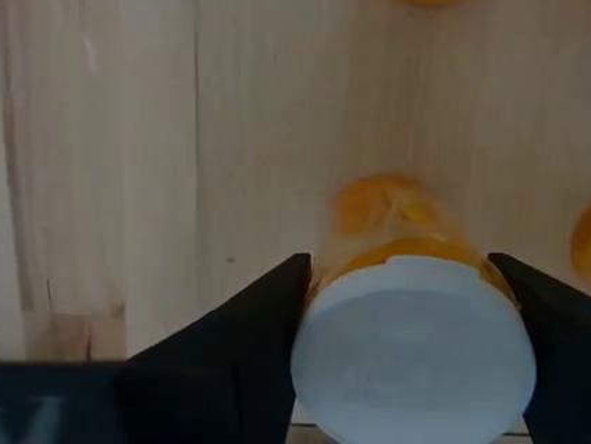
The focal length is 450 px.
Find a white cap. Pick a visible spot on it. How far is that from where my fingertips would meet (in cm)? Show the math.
Where the fingertips would meet: at (403, 276), depth ≈ 11.0 cm
White cap: at (412, 359), depth ≈ 7.8 cm
Ahead = object depth - fingertip depth = 7.8 - 11.0 = -3.2 cm
Right of the fingertips ≈ -0.1 cm
Down from the fingertips ≈ 0.9 cm
Distance = sqrt(ahead^2 + right^2 + down^2) = sqrt((-3.2)^2 + (-0.1)^2 + 0.9^2) = 3.3 cm
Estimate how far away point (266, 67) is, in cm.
13.7
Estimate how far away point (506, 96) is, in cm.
14.6
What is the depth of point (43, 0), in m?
0.169
